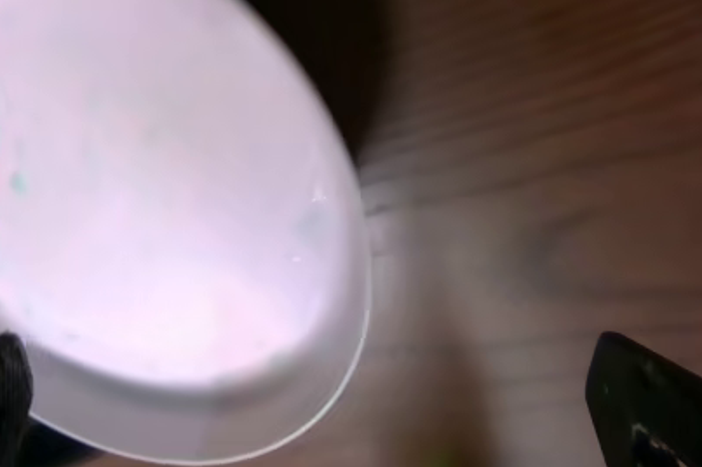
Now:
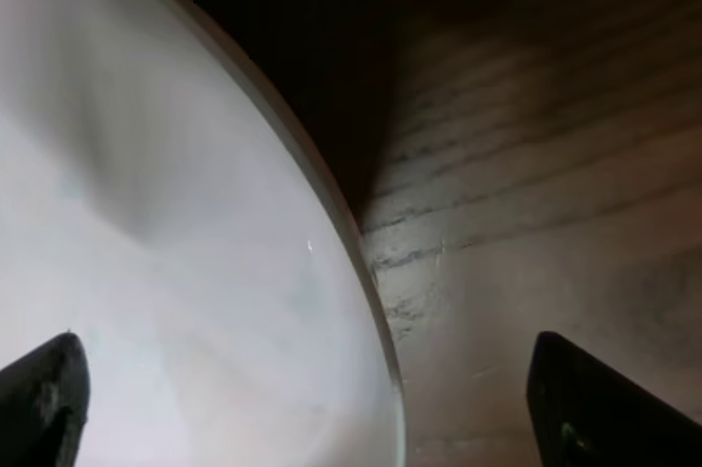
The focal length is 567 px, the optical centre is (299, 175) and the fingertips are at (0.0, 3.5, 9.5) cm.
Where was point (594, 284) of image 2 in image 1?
[500, 238]
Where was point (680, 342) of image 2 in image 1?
[551, 282]
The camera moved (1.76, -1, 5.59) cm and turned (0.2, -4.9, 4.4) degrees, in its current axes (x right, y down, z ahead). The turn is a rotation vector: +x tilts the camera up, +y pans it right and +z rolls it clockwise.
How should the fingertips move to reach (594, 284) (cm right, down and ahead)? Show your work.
Same point in image 1: (500, 238)
Lens distortion: small
Without the rotation = (500, 238) rotated by (-0.2, 4.9, -4.4) degrees = (561, 224)
Disparity in y = 224 - 284 = -60 px
Pixels from centre = 224 - 175 = 49 px
Depth = (focal length * move down - pixels from centre * move ahead) / disparity = (567 * (-1) - 49 * 5.59) / (-60) = (-567 - 273.91) / (-60) = -840.91 / (-60) = 14.0 cm
Right of the camera = (x - centre x) * depth / focal length = (594 - 299) * 14.0 / 567 = 7.3 cm
Down from the camera = (y - centre y) * depth / focal length = (284 - 175) * 14.0 / 567 = 2.7 cm
Offset = (right, down, depth) - fingertips = (7.3, 2.7, 14.0) - (0.0, 3.5, 9.5) = (7.3, -0.8, 4.5) cm
Between the fingers? no
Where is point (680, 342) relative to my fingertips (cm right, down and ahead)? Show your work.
Same point in image 1: (551, 282)
Lens distortion: small
Without the rotation = (551, 282) rotated by (-0.2, 4.9, -4.4) degrees = (620, 266)
Disparity in y = 266 - 342 = -76 px
Pixels from centre = 266 - 175 = 91 px
Depth = (focal length * move down - pixels from centre * move ahead) / disparity = (567 * (-1) - 91 * 5.59) / (-76) = (-567 - 508.69) / (-76) = -1075.69 / (-76) = 14.2 cm
Right of the camera = (x - centre x) * depth / focal length = (680 - 299) * 14.2 / 567 = 9.5 cm
Down from the camera = (y - centre y) * depth / focal length = (342 - 175) * 14.2 / 567 = 4.2 cm
Offset = (right, down, depth) - fingertips = (9.5, 4.2, 14.2) - (0.0, 3.5, 9.5) = (9.5, 0.7, 4.7) cm
Between the fingers? no
